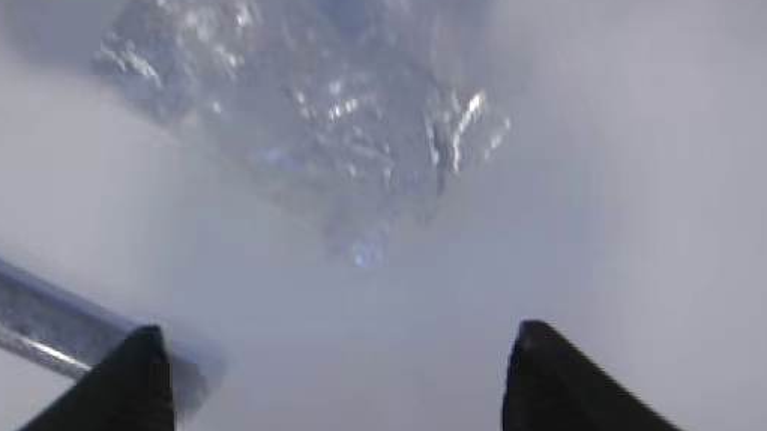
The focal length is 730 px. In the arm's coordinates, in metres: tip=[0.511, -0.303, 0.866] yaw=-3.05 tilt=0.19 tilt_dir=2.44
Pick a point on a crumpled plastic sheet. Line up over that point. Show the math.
Crumpled plastic sheet: pixel (311, 107)
Where the gripper would land: (292, 142)
Offset right in the picture ≈ 0.005 m
Offset up in the picture ≈ 0.009 m
Picture right, in the arm's axes = (cos(yaw), sin(yaw)) = (cos(-3.05), sin(-3.05)) = (-0.996, -0.091)
Picture up, in the arm's axes = (-sin(yaw), cos(yaw)) = (0.091, -0.996)
Move = offset right × picture right + offset up × picture up = 0.005 × (-0.996, -0.091) + 0.009 × (0.091, -0.996) = (-0.004, -0.009) m
New position = tip + move = (0.511, -0.303) + (-0.004, -0.009) = (0.507, -0.312) m
Distance to move = √((-0.004)² + (-0.009)²) = 0.010 m
Lined up already (within 0.02 m)? 0.010 < 0.02, so yes
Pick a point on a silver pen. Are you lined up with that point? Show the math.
Silver pen: pixel (3, 295)
Where the gripper would land: (292, 142)
Offset right in the picture ≈ -0.072 m
Offset up in the picture ≈ -0.033 m
Picture right, in the arm's axes = (cos(yaw), sin(yaw)) = (cos(-3.05), sin(-3.05)) = (-0.996, -0.091)
Picture up, in the arm's axes = (-sin(yaw), cos(yaw)) = (0.091, -0.996)
Move = offset right × picture right + offset up × picture up = -0.072 × (-0.996, -0.091) + (-0.033) × (0.091, -0.996) = (0.069, 0.039) m
New position = tip + move = (0.511, -0.303) + (0.069, 0.039) = (0.580, -0.264) m
Distance to move = √(0.069² + 0.039²) = 0.079 m
Lined up (within 0.02 m)? 0.079 ≥ 0.02, so no
